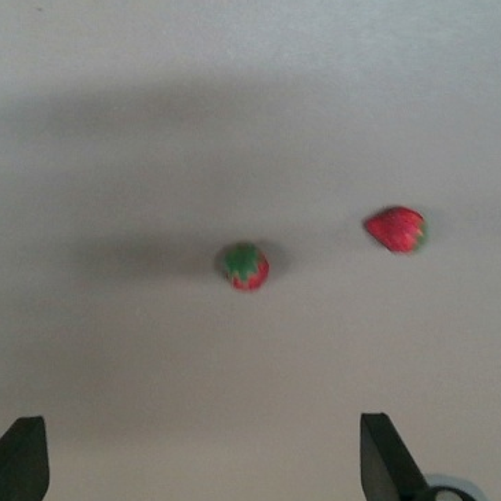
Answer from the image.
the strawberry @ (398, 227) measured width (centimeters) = 4.0
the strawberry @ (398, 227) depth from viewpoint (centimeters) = 35.5
